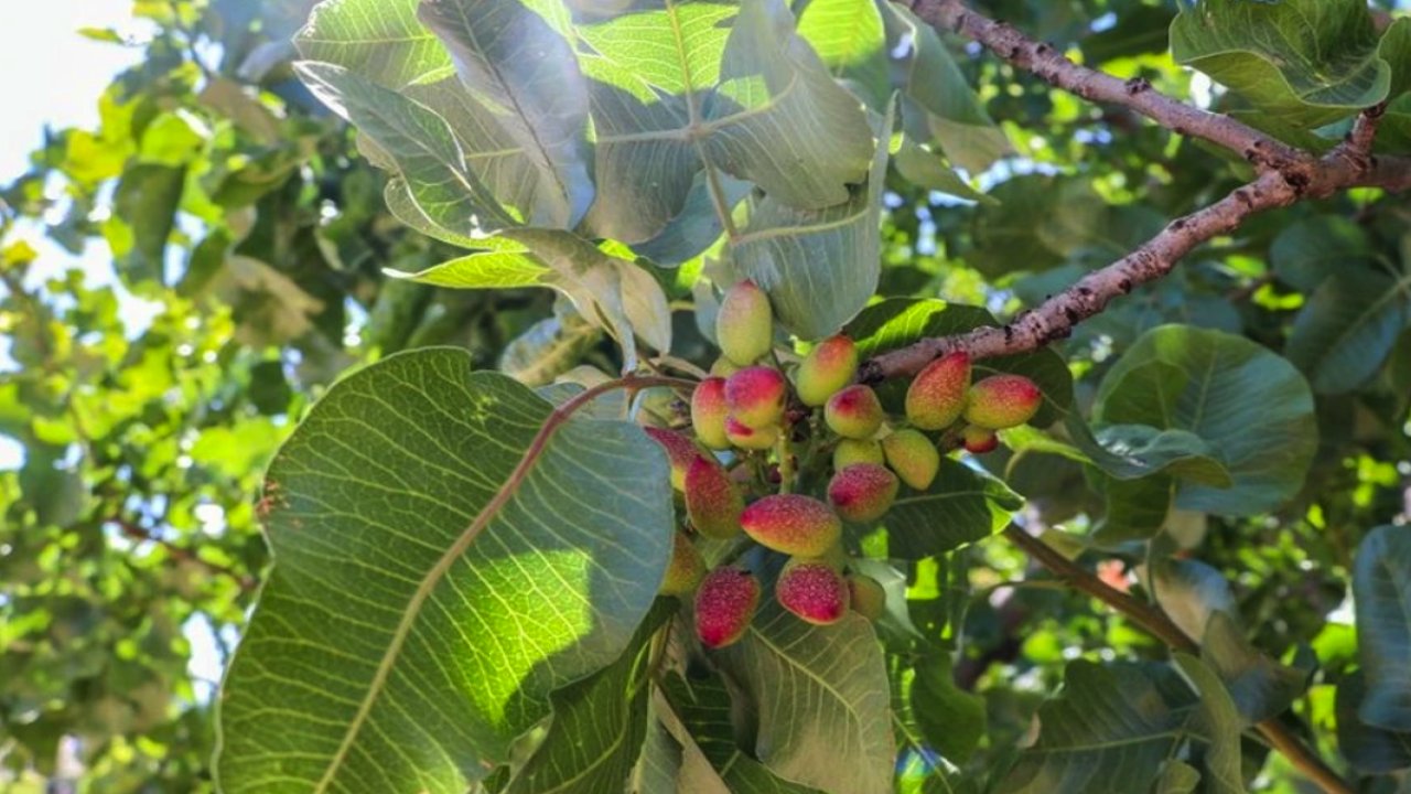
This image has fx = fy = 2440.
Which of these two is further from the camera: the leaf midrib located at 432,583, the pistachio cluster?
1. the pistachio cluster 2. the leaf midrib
1. the pistachio cluster
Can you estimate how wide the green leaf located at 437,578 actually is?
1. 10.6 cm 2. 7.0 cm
2. 7.0 cm
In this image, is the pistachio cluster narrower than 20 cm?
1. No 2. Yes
2. Yes
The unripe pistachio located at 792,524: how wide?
1.2 cm
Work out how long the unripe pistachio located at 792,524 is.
2.1 cm
